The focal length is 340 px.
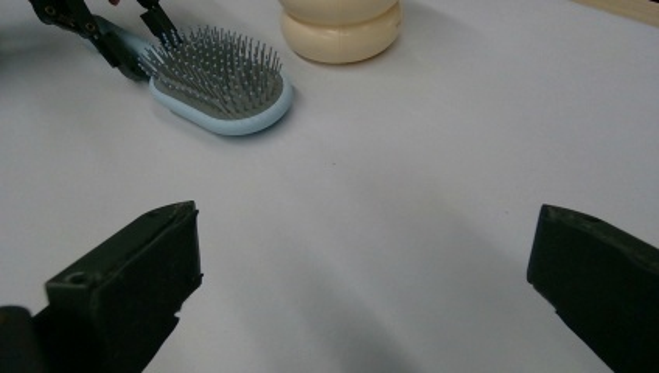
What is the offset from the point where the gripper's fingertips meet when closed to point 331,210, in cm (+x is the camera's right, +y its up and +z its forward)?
(-0.7, -0.7, 8.1)

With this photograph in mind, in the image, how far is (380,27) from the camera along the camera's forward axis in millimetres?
256

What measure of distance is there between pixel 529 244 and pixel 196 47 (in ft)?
0.83

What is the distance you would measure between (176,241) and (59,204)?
0.633ft

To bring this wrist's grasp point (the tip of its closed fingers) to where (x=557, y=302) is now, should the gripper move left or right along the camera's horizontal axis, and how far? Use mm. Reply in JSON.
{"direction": "right", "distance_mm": 46}

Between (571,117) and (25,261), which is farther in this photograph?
(571,117)

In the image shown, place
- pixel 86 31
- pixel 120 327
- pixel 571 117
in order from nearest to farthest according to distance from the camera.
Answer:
pixel 120 327
pixel 571 117
pixel 86 31

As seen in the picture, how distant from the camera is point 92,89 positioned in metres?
0.29

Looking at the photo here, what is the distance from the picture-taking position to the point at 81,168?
0.23 meters

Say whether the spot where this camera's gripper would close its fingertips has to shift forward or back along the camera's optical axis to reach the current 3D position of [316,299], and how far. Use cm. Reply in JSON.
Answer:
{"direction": "forward", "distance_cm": 5.2}

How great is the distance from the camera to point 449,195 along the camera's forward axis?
0.19 m

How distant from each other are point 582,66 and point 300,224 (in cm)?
24.5

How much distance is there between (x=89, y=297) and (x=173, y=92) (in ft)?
0.69

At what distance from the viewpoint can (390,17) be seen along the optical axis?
259mm

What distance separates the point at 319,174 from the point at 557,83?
189 millimetres

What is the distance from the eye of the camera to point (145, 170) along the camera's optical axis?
225 millimetres

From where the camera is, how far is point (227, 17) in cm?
34.1

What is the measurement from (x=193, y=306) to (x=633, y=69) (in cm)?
33.5

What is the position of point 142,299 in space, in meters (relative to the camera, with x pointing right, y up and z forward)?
(-0.037, -0.022, 0.066)

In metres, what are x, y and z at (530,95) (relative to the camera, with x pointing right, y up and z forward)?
(0.144, 0.065, 0.239)

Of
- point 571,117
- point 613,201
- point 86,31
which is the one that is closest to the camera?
point 613,201

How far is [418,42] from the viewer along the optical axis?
28.8 cm

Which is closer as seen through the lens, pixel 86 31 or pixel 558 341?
pixel 558 341

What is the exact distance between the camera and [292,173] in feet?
0.70

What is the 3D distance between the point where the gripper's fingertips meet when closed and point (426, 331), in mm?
78

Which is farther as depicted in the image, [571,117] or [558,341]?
[571,117]

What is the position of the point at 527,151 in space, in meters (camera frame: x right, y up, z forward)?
(0.123, 0.022, 0.208)
